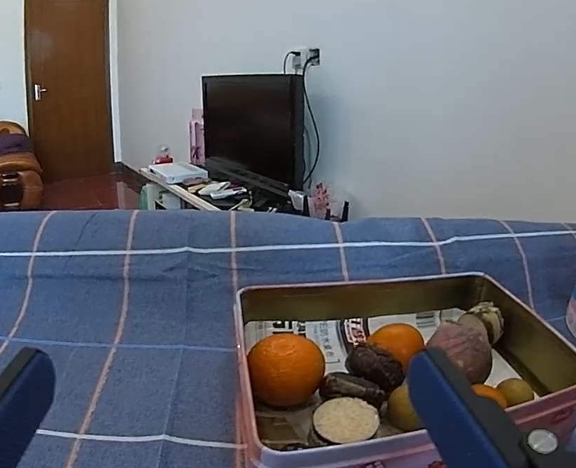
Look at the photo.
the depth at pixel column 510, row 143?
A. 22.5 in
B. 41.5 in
B. 41.5 in
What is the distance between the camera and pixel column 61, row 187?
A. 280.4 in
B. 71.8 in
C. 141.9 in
C. 141.9 in
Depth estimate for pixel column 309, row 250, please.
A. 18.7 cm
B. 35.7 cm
B. 35.7 cm
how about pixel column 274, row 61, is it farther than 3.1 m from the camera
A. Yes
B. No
B. No
